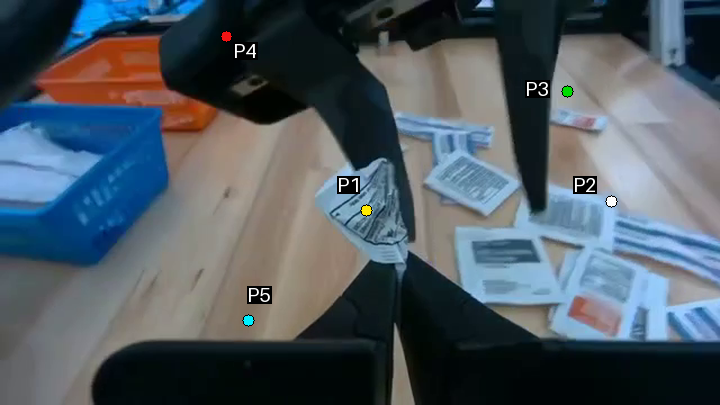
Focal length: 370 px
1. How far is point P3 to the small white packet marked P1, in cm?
36.2
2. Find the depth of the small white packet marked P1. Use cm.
10.6
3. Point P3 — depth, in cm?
37.4
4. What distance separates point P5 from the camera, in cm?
19.9
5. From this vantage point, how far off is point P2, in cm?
24.7
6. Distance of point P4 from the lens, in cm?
13.1
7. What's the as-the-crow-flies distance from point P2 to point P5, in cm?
24.7
